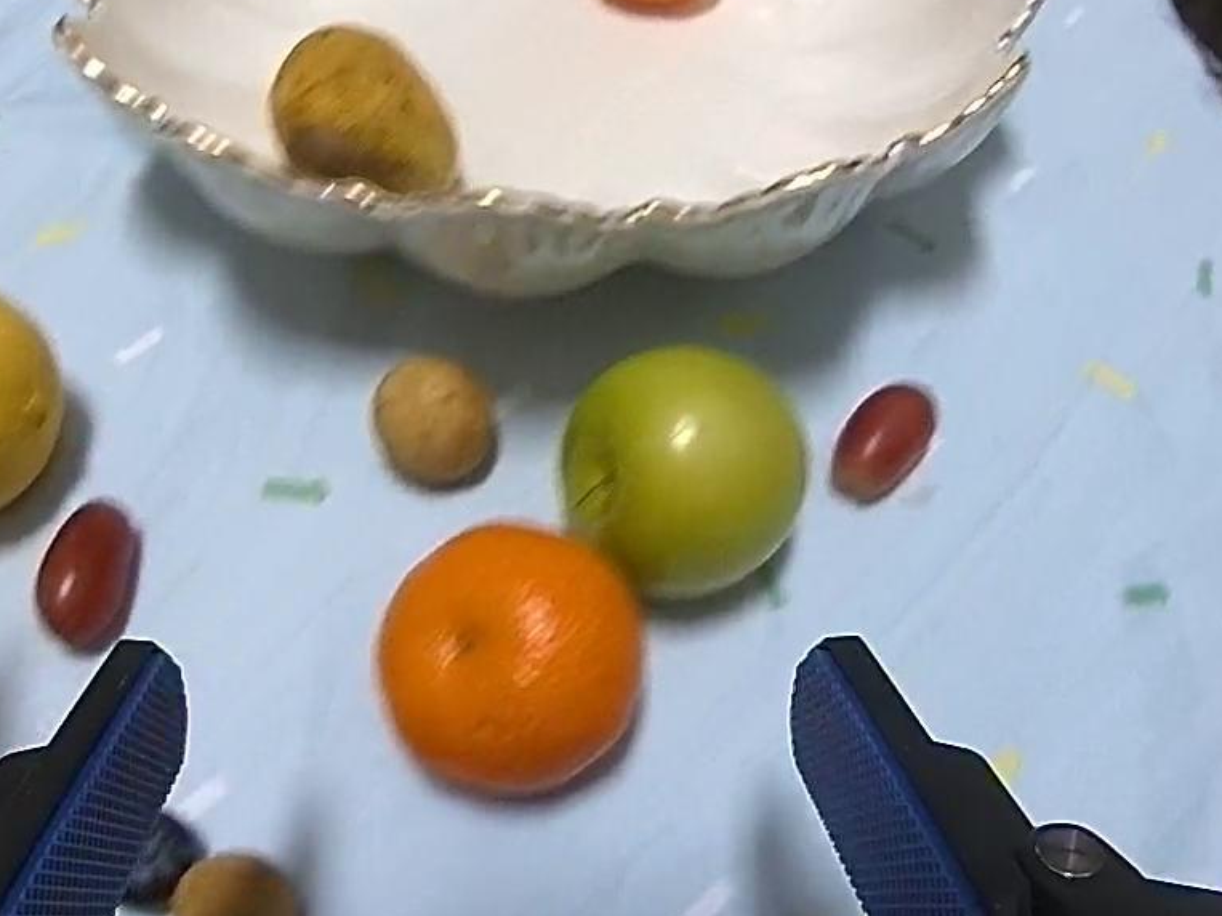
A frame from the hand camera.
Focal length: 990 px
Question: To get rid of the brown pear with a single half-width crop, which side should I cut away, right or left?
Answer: left

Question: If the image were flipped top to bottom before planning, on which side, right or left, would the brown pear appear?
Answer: left

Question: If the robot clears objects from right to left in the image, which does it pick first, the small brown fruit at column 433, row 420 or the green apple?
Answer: the green apple

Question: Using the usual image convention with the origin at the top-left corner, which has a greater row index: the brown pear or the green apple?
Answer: the green apple

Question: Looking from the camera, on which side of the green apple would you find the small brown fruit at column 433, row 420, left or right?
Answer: left

